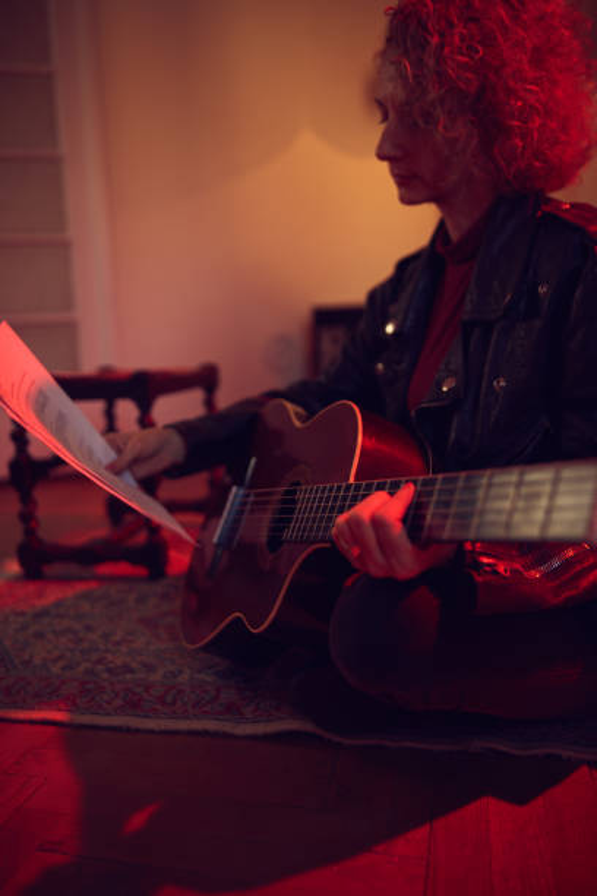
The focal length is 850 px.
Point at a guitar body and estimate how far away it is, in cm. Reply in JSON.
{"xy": [287, 467], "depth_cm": 131.8}
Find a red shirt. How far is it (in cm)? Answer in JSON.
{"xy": [445, 305], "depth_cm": 139.0}
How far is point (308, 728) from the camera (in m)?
1.23
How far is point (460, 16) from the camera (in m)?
1.25
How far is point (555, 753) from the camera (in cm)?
116.0
